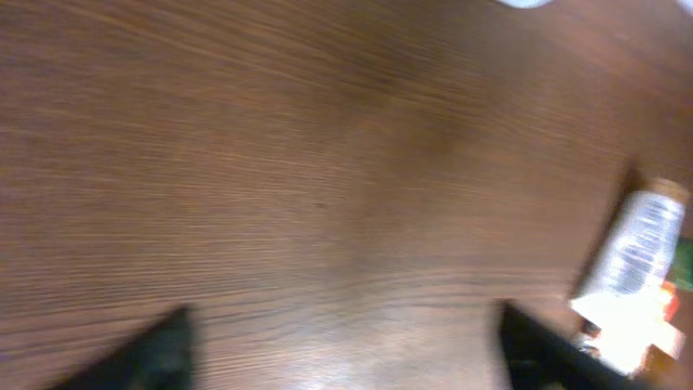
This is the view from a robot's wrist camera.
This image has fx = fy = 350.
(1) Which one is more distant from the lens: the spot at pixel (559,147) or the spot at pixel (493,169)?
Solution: spot at pixel (559,147)
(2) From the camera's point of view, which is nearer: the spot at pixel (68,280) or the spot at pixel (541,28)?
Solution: spot at pixel (68,280)
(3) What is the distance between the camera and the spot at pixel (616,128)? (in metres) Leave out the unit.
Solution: 0.44
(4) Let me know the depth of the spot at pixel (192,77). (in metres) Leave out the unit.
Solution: 0.19
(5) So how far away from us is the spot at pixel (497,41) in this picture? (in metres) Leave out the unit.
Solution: 0.32
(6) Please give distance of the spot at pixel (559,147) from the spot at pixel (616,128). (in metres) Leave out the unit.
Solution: 0.13
